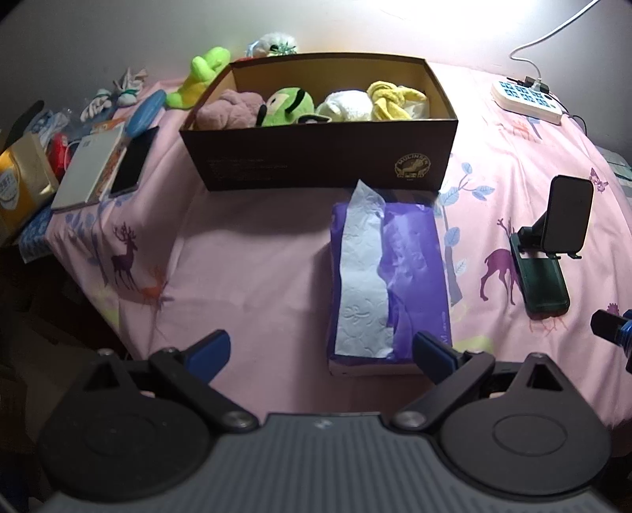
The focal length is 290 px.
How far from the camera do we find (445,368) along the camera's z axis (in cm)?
10.3

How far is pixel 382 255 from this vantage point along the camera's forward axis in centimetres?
24.0

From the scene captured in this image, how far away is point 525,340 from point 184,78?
92.9 centimetres

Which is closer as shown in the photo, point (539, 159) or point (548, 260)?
point (548, 260)

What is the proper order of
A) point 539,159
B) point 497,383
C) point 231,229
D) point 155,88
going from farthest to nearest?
point 155,88, point 539,159, point 231,229, point 497,383

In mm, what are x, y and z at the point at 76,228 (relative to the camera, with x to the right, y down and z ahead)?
(-485, -64, 414)

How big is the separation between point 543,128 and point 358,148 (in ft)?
1.559

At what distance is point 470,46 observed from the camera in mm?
520

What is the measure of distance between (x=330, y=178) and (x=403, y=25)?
20.00 inches

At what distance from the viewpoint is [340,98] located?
1.140 ft

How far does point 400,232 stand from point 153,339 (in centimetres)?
29.0

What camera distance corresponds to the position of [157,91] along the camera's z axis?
0.515m

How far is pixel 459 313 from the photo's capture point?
28.3 cm

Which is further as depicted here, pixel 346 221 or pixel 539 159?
pixel 539 159

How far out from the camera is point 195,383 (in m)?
0.075

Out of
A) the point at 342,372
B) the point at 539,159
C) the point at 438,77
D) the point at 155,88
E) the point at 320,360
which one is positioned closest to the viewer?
the point at 342,372

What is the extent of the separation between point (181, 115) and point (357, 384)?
62.2 cm

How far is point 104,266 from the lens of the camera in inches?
16.87

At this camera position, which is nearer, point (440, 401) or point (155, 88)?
point (440, 401)

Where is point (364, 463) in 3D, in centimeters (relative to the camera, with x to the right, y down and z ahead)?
(0.8, 4.0, 4.8)

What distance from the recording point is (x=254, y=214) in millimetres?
363

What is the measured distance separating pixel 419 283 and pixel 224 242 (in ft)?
0.763

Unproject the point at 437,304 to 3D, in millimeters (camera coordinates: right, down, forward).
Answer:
(90, 35, 223)
